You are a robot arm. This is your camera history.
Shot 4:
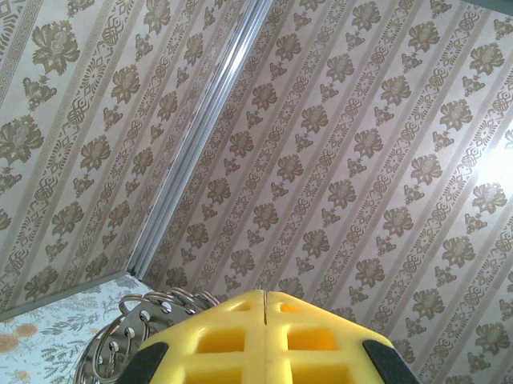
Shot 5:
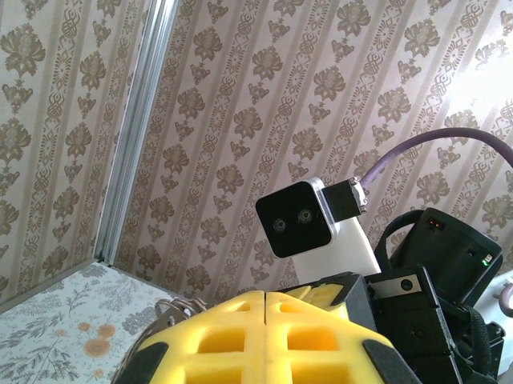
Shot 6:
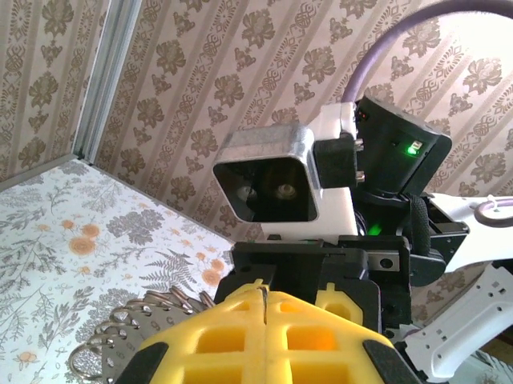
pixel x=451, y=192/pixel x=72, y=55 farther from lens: pixel x=451, y=192
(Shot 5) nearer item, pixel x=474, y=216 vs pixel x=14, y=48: pixel x=14, y=48
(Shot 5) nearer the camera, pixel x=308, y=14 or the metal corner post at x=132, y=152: pixel x=308, y=14
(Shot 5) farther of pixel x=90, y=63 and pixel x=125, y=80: pixel x=125, y=80
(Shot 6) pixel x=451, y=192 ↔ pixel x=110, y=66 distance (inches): 31.4
